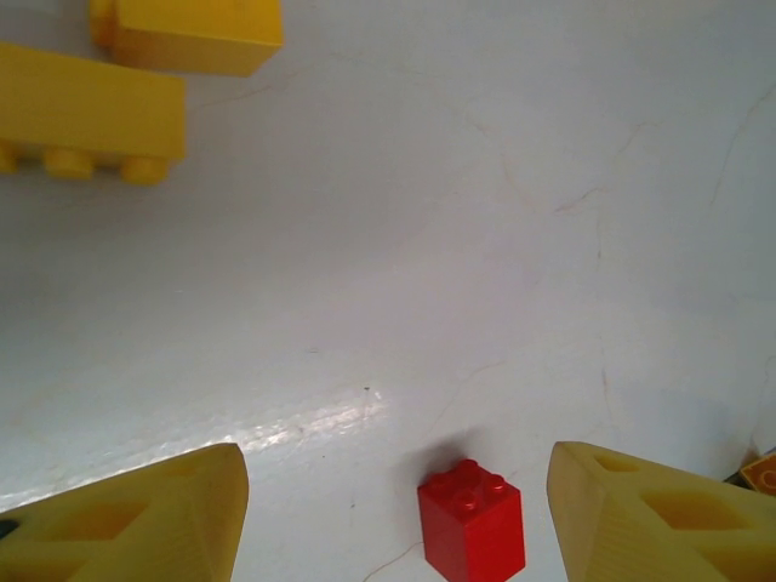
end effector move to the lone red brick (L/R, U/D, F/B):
Right by 1.2 inches / down by 4.0 inches / forward by 2.1 inches.
